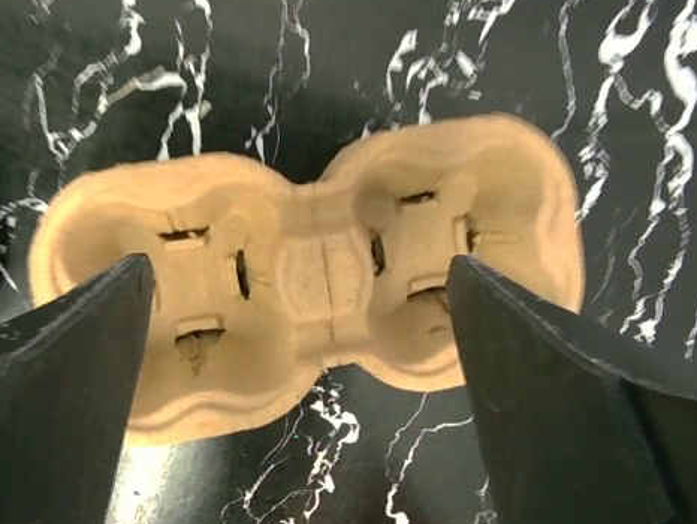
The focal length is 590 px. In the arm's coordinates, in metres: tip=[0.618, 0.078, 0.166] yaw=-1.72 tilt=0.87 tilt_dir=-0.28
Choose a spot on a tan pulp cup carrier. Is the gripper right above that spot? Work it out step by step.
Tan pulp cup carrier: at (287, 280)
Going straight down, the gripper lands at: (266, 235)
Offset right in the image ≈ 0.006 m
Offset up in the image ≈ -0.016 m
Image right, in the arm's axes = (cos(yaw), sin(yaw)) = (cos(-1.72), sin(-1.72)) = (-0.149, -0.989)
Image up, in the arm's axes = (-sin(yaw), cos(yaw)) = (0.989, -0.149)
Move = offset right * image right + offset up * image up = 0.006 * (-0.149, -0.989) + (-0.016) * (0.989, -0.149) = (-0.017, -0.004) m
New position = tip + move = (0.618, 0.078) + (-0.017, -0.004) = (0.601, 0.074) m
Distance to move = sqrt((-0.017)^2 + (-0.004)^2) = 0.017 m
Lined up (within 0.02 m)? 0.017 < 0.02, so yes
